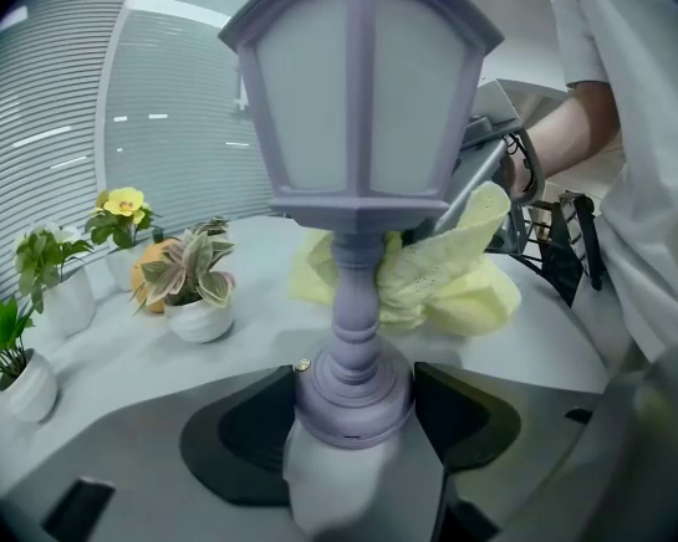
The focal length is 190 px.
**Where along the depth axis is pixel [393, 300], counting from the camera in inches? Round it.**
3 inches

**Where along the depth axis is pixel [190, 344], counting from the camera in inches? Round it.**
5 inches

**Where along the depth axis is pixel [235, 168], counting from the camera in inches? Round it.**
28 inches

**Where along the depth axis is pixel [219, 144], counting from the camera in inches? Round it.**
24 inches

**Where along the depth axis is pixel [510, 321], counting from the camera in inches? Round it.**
6 inches

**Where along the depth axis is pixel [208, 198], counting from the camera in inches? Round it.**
26 inches

